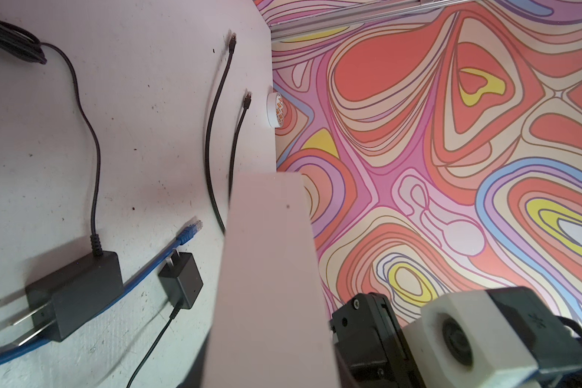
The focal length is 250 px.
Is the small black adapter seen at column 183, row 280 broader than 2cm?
yes
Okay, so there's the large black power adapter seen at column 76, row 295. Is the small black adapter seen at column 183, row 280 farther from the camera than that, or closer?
farther
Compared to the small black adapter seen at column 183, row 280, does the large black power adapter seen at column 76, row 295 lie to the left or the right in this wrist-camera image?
left
